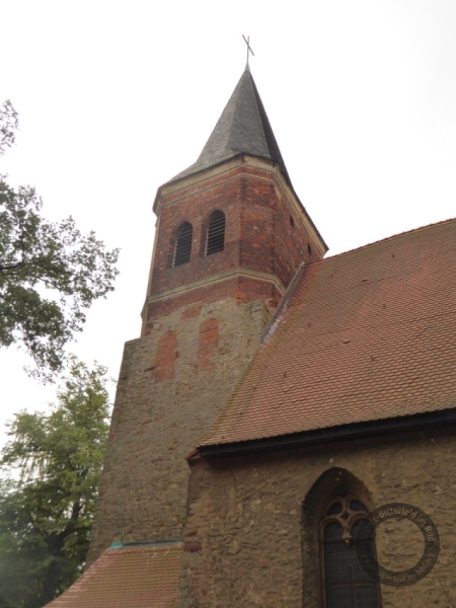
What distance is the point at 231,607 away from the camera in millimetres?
7242

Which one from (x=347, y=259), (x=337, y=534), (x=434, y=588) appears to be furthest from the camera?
(x=347, y=259)

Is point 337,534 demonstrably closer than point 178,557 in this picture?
Yes

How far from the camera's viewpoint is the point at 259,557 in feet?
24.3

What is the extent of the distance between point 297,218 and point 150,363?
6062mm

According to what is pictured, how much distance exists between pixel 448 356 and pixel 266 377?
9.74ft

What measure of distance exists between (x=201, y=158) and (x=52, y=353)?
7652 millimetres

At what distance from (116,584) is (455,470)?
5.70 meters

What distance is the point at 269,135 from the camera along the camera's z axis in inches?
707

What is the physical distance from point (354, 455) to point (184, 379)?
5.23 metres

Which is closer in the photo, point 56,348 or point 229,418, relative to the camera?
point 229,418

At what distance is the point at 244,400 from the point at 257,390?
0.94 ft

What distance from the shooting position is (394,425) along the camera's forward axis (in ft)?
23.5

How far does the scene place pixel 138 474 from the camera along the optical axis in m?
11.3

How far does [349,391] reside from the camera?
834cm

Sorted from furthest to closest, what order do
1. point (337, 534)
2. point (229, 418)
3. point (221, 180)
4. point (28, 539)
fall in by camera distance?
point (28, 539) > point (221, 180) > point (229, 418) > point (337, 534)

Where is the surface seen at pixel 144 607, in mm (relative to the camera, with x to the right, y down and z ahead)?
(-1192, 4327, 8320)

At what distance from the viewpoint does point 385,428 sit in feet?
23.7

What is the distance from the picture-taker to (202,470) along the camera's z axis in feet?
27.8

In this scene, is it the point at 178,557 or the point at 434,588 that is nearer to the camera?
the point at 434,588

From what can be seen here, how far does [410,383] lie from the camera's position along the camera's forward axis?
787 cm

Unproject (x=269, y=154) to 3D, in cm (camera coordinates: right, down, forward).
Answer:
(111, -404, 1577)

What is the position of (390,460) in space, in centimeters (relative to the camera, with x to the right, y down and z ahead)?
(200, 192, 716)
